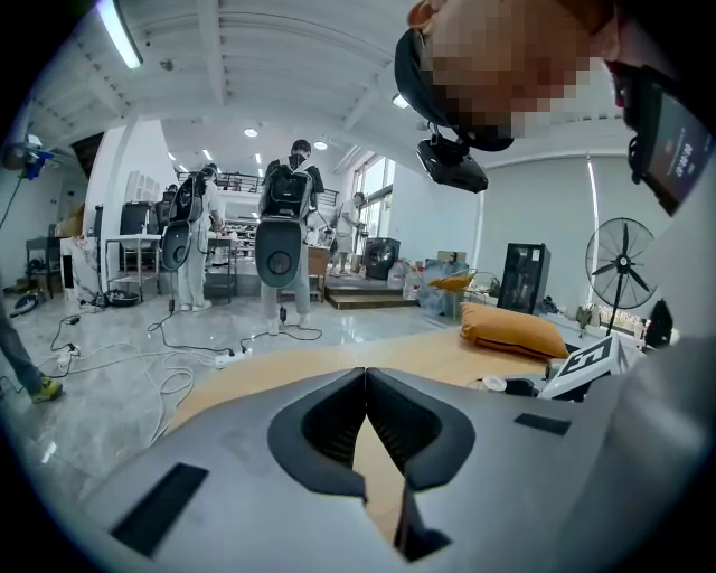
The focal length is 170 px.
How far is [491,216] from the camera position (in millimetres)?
2134

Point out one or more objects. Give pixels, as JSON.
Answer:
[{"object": "fan", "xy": [623, 269]}]

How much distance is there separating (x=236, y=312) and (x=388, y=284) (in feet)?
7.385

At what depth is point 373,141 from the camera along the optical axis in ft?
7.285

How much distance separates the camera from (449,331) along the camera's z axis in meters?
0.504

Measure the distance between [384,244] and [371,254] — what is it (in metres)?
0.364

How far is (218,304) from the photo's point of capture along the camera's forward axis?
1519mm

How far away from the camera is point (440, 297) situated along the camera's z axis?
219.9 cm

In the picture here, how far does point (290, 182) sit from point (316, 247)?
102.9cm

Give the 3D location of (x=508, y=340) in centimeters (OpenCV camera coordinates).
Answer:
(40.7, 15.3, 36.9)

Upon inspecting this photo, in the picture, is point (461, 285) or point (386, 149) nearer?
point (461, 285)

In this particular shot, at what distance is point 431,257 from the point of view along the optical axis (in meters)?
2.989

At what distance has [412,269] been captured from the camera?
2.620 m

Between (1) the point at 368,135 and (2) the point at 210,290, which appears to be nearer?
(2) the point at 210,290

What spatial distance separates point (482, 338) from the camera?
0.407 m

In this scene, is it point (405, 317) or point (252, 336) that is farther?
point (405, 317)

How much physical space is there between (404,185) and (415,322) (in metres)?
3.241

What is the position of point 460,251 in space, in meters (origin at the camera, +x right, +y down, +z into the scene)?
(1.588, -0.553, 2.464)
